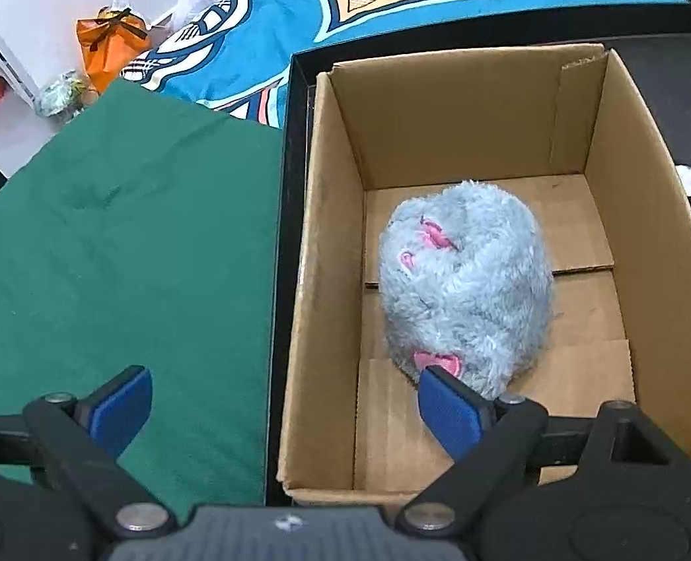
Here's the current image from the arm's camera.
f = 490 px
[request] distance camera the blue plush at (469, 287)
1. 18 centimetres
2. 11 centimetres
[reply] 1
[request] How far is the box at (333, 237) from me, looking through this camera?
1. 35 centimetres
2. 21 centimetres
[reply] 2
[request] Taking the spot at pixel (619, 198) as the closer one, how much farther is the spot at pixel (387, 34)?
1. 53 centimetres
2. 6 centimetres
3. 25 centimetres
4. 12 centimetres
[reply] 4
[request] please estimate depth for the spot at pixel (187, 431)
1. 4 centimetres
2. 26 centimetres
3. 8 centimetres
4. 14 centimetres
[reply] 2
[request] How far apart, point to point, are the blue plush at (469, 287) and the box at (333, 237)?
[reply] 6 centimetres
